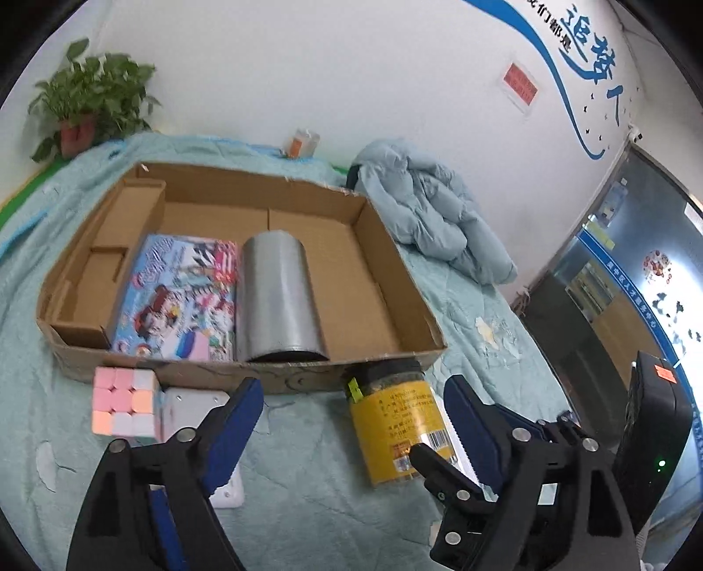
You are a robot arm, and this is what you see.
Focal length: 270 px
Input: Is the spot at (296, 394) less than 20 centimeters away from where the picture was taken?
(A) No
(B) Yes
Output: (A) No
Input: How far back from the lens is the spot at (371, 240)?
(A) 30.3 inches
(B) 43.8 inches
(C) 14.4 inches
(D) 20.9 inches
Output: (D) 20.9 inches
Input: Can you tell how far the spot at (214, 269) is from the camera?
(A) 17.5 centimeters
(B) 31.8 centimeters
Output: (B) 31.8 centimeters
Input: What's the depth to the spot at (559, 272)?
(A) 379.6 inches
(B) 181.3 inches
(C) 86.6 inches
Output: (C) 86.6 inches
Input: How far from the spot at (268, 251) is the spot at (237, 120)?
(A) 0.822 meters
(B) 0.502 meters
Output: (A) 0.822 meters
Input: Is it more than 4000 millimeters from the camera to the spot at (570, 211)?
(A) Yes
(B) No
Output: (B) No
